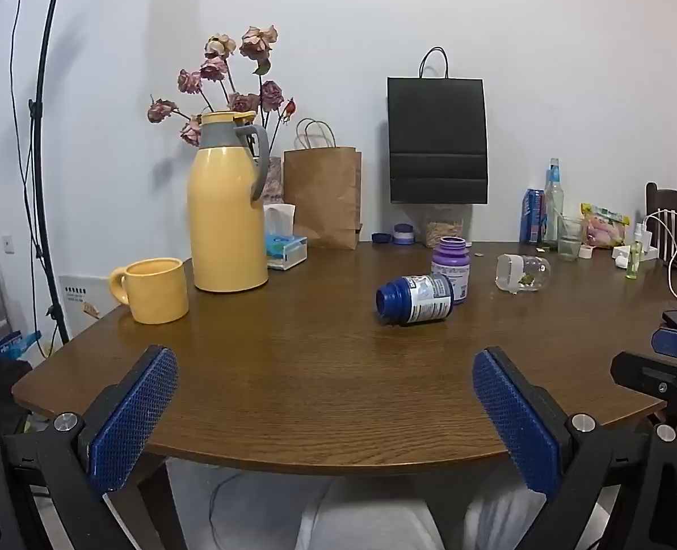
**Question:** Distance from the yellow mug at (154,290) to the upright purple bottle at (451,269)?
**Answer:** 0.437 meters

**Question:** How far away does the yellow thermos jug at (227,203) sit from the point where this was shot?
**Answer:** 0.536 meters

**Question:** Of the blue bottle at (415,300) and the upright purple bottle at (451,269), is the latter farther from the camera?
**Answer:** Yes

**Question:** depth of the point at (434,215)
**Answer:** 0.911 meters

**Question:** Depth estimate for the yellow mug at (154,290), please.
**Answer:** 0.438 meters

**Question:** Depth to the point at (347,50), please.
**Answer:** 0.835 meters

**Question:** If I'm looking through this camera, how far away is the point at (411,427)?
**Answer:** 0.278 meters

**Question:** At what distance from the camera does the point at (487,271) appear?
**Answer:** 0.702 meters

